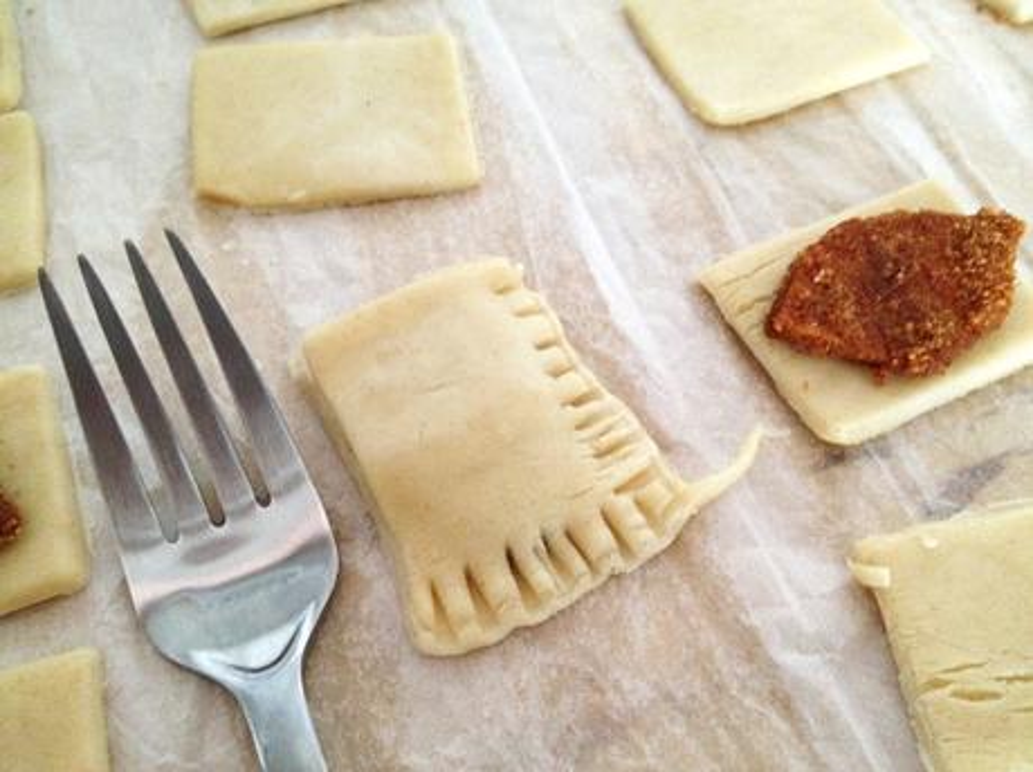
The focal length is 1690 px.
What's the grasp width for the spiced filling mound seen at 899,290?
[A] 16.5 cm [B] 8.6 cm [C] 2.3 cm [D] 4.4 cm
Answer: C
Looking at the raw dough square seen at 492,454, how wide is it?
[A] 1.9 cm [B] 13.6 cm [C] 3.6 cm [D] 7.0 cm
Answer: C
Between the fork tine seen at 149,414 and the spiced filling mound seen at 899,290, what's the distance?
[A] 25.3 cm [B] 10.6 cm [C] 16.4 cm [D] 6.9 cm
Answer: B
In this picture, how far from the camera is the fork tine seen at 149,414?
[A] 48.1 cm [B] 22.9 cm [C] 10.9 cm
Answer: B
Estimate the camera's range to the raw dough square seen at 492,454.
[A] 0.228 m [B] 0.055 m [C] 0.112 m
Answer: A
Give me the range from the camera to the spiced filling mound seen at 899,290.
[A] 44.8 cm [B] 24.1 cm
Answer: B
